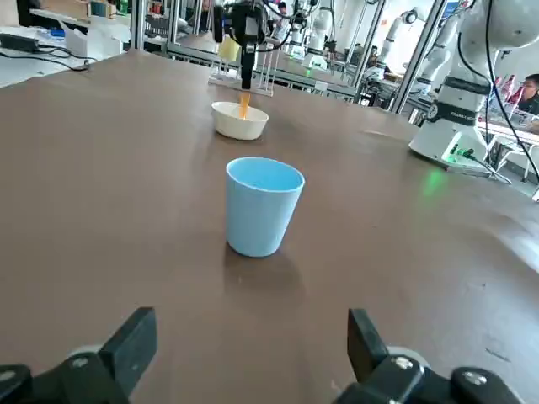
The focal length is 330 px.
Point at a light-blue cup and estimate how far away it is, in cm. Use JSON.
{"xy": [257, 222], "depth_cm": 30.5}
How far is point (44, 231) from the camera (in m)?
0.296
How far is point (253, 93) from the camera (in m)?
1.127
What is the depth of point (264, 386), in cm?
21.7
